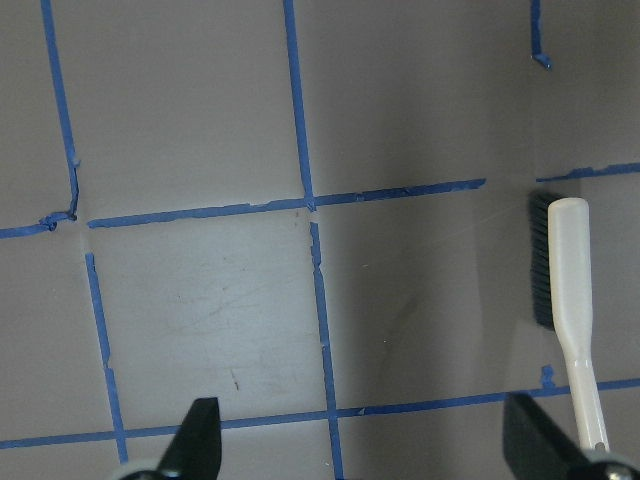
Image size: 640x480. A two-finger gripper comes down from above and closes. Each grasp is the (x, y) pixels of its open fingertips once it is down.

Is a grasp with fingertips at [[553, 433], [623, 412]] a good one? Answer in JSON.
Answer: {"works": false, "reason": "off_balance"}

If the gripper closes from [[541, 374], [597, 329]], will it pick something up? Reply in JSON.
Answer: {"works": true}

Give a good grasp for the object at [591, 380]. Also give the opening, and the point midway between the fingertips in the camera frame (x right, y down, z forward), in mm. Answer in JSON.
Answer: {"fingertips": [[527, 326], [598, 308]], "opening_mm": 75, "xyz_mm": [247, 78, 477]}

